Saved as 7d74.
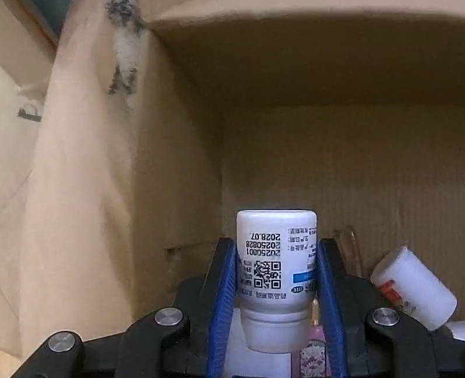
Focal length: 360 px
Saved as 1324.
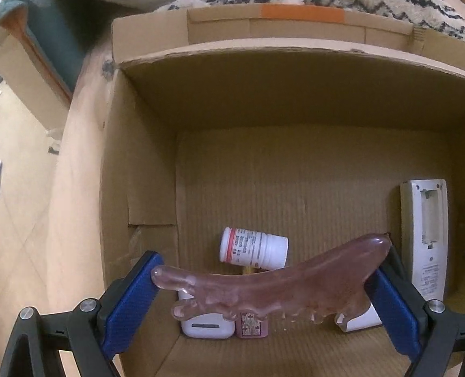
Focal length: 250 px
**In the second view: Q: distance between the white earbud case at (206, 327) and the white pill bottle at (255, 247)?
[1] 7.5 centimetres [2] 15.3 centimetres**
1

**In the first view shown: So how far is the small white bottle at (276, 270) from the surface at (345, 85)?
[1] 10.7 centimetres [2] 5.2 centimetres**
1

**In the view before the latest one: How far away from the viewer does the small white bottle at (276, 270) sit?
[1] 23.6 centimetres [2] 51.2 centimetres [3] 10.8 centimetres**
3

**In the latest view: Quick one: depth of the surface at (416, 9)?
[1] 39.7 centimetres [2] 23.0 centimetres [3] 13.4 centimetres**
2

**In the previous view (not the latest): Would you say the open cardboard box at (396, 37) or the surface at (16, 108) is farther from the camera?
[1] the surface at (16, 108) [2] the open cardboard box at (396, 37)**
1

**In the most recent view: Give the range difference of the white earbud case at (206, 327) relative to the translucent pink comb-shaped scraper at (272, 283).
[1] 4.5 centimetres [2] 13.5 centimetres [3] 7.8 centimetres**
3

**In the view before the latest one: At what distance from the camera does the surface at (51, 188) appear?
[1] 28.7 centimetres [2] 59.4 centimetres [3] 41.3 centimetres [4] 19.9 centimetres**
1

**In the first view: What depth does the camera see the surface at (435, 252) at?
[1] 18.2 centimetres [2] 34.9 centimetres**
1

